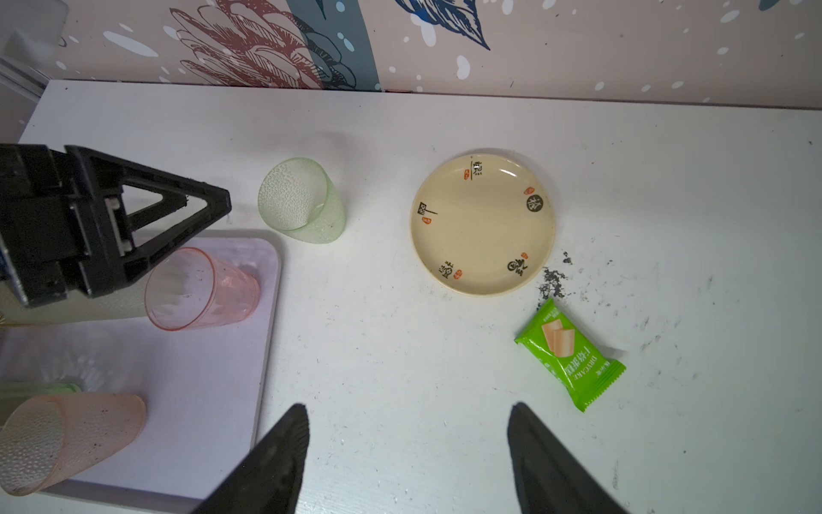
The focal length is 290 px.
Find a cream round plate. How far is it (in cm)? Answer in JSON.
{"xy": [483, 225], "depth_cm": 32.1}
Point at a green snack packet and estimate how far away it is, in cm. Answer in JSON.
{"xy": [552, 338], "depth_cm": 27.1}
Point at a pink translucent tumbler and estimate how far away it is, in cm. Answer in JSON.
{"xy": [218, 284], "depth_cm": 26.6}
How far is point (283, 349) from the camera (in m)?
0.322
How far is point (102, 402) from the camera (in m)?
0.285
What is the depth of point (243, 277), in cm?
31.5
